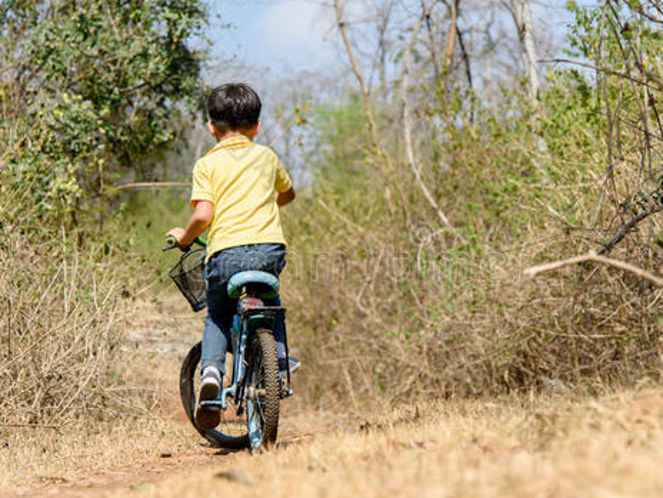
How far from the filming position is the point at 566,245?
45.1 ft

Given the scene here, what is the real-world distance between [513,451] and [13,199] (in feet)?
34.1

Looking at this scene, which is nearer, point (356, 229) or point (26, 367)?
point (26, 367)

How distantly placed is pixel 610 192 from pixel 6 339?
182 inches

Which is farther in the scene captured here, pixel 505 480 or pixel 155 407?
pixel 155 407

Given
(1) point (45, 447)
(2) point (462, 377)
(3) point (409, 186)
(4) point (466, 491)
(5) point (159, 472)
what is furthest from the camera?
(3) point (409, 186)

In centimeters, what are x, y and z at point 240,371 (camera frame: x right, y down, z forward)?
(-53, 72, 1073)

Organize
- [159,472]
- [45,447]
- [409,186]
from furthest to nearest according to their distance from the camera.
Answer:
[409,186]
[45,447]
[159,472]

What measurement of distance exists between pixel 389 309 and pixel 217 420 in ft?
22.9

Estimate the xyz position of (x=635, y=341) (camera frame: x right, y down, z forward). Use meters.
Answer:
(2.12, 0.64, 12.76)

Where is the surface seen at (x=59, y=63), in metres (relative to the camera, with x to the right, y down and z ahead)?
(-2.97, -2.02, 20.02)

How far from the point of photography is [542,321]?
13974 mm

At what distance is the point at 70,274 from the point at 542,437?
860 cm

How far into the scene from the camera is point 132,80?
21.4m

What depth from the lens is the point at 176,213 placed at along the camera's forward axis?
37.5 metres

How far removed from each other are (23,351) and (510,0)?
1113 cm

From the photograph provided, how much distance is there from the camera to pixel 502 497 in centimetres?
514

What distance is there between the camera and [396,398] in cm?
1709

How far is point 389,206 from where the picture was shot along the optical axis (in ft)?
68.2

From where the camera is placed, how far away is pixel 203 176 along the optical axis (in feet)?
34.6

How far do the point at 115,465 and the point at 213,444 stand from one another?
1.08 m

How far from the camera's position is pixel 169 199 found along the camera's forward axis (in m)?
40.5

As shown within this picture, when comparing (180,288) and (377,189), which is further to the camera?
(377,189)
